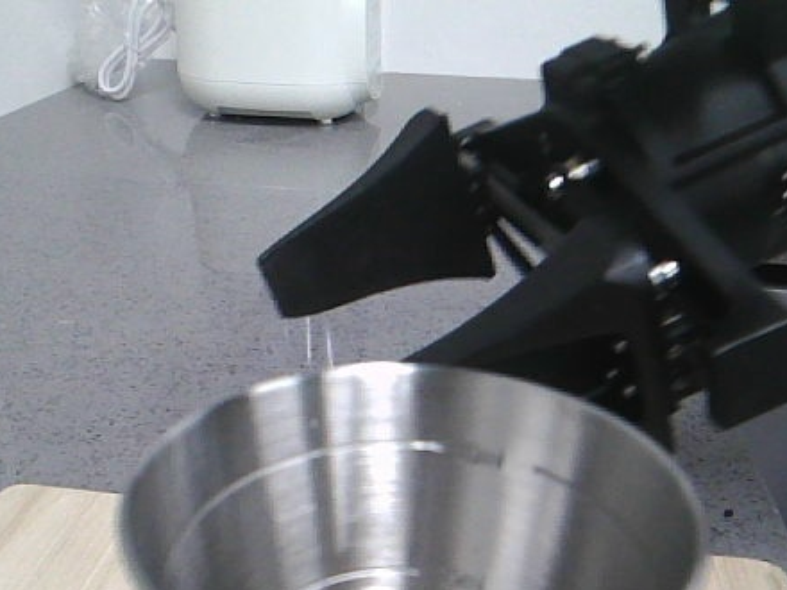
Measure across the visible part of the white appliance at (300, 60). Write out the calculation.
True size ~ 21.2 cm
Endpoints: (177, 60), (380, 60)
Apparent size = 380 - 177 = 203 px
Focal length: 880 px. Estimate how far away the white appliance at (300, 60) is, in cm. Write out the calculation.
Depth = focal length * true size / apparent size = 880 * 21.2 / 203 = 91.9 cm
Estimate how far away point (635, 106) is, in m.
0.21
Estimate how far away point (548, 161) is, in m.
0.24
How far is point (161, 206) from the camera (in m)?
0.69
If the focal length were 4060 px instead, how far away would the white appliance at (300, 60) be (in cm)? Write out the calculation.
Depth = focal length * true size / apparent size = 4060 * 21.2 / 203 = 424.0 cm
